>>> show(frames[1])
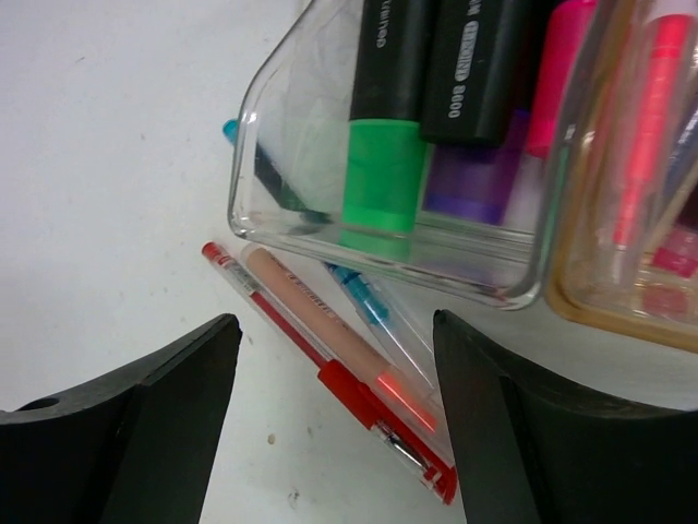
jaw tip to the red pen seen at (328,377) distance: 1.3 inches.
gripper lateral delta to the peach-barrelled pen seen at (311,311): Left by 0.4 inches.
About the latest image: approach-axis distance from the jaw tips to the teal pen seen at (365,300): 0.6 inches.
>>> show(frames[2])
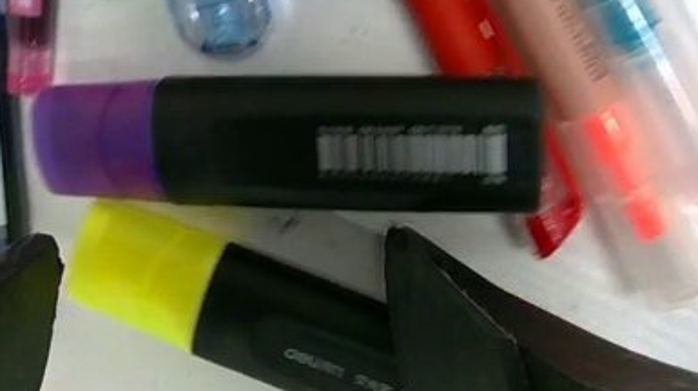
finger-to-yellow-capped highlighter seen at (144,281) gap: 0.8 inches.
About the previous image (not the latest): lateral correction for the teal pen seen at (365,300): Right by 0.4 inches.
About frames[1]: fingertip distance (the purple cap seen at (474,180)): 2.6 inches.
